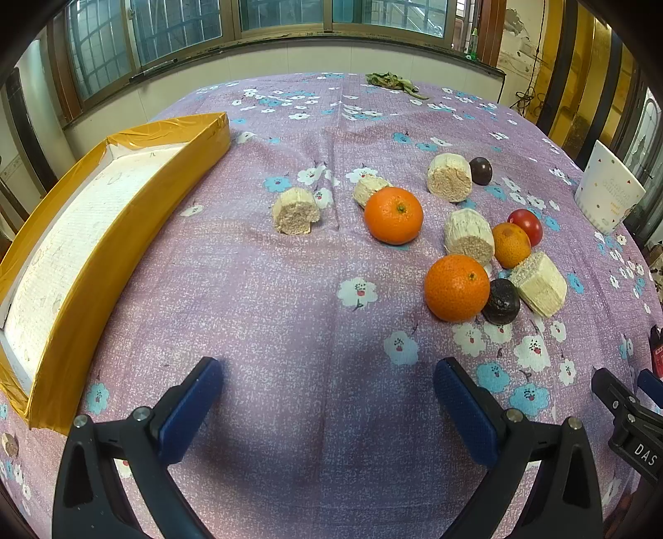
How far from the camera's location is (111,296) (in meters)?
0.121

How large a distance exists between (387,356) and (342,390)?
26 millimetres

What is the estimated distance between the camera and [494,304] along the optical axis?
0.375 ft

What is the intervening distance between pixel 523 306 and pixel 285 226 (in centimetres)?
15.2

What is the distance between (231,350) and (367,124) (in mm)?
266

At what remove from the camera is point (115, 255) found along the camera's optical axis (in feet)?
0.394

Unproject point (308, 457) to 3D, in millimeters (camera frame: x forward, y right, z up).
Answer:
(89, -8, -72)

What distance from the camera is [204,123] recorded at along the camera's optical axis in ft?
0.708

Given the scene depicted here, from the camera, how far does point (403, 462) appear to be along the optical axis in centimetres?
8.7

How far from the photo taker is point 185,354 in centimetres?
11.3

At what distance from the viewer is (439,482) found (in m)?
0.079

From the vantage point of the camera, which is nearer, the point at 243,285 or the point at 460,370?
the point at 460,370

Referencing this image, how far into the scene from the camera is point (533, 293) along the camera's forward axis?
0.354 ft

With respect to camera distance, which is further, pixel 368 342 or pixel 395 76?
pixel 395 76

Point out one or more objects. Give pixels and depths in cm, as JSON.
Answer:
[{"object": "dark fruit", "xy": [500, 295], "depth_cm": 11.3}, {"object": "yellow tray", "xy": [124, 231], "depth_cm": 12.3}]

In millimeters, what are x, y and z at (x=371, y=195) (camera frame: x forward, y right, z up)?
(152, 28, 57)

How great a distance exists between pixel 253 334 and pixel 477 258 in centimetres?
13.3

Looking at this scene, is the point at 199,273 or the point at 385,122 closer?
the point at 199,273
